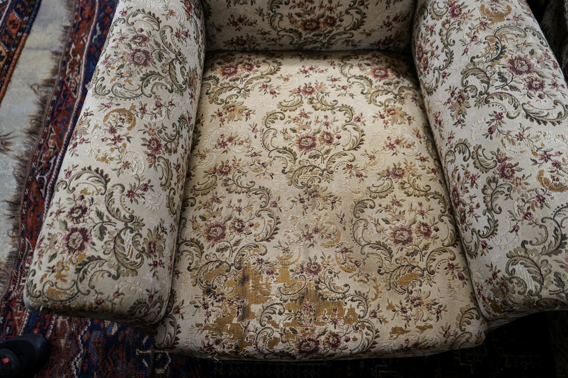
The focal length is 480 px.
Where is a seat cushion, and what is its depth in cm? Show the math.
Pixel: (315, 217)
Edge pixels: (281, 54), (347, 355)
Apparent size = sqrt((347 - 281)^2 + (355 - 54)^2) = 308 px
Physical size ≈ 50.0 cm
Distance from the camera = focal length * physical size / apparent size = 480 * 50.0 / 308 = 77.9 cm
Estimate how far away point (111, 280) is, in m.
0.62
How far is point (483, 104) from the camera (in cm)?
72.8
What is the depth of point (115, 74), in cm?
72.0
